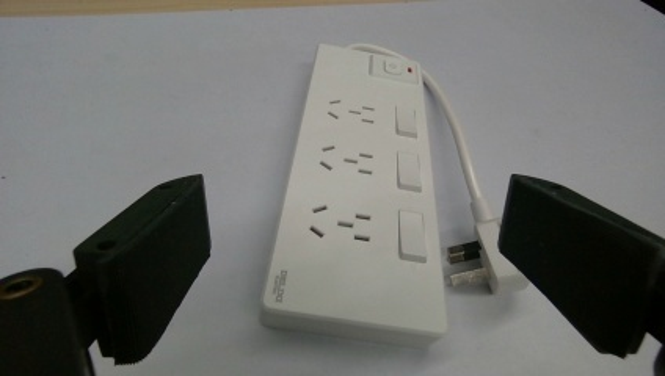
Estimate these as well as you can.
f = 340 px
**Who's farther from the camera here, the spot at (618, 47) or the power strip at (361, 188)?**
The spot at (618, 47)

**Who's farther from the camera here, the spot at (449, 55) or the spot at (378, 218)?**
The spot at (449, 55)

**Who's farther from the camera here, the spot at (281, 331) or the spot at (107, 278)?**
The spot at (281, 331)

**Estimate the true distance between the spot at (207, 295) and the power strip at (361, 188).**
Approx. 9.9 centimeters

**Give the 3D distance separating the spot at (618, 47) and the spot at (352, 276).**
Approx. 46.8 centimeters

**how far away is the spot at (352, 276) from the camera in this shot**
Approx. 16.4 centimeters

